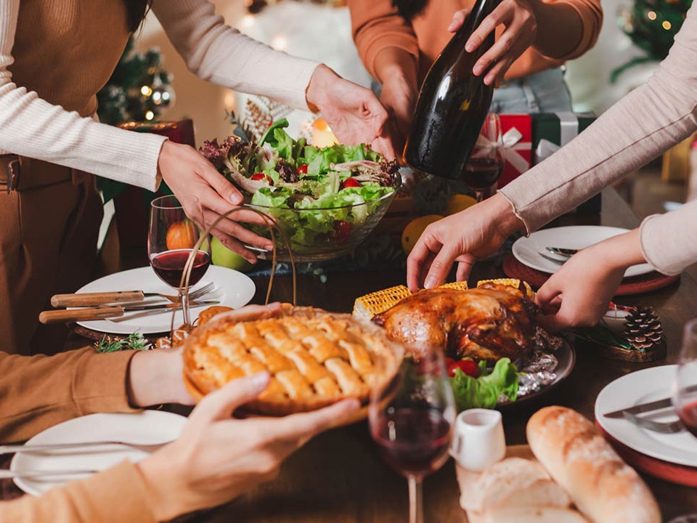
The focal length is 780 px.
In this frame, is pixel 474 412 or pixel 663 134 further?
pixel 663 134

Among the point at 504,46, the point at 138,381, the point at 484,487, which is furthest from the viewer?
the point at 504,46

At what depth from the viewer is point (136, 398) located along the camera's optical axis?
113cm

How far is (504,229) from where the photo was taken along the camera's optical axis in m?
1.52

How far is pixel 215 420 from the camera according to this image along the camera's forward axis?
876 mm

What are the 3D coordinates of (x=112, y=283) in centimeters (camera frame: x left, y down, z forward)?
(51, 5, 172)

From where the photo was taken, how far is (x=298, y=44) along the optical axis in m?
5.02

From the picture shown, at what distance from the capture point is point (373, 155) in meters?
1.84

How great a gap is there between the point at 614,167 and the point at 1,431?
3.72 feet

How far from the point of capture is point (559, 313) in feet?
4.21

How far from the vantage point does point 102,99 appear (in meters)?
3.63

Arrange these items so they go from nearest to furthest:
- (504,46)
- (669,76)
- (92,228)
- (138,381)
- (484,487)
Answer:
(484,487), (138,381), (669,76), (504,46), (92,228)

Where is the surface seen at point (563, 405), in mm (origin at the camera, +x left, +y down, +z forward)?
(-325, 218, 1167)

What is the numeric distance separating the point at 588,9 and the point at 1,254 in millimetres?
1756

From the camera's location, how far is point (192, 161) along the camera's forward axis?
1605 mm

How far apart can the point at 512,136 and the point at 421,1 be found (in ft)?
2.17

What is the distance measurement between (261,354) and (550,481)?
15.3 inches

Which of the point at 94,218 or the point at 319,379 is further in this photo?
the point at 94,218

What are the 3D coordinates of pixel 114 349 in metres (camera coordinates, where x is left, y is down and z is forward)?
(0.41, 0.15, 1.39)

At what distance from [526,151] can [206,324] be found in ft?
4.58

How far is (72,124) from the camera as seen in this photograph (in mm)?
1637

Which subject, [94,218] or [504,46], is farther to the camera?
[94,218]

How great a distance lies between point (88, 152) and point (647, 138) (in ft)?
3.71
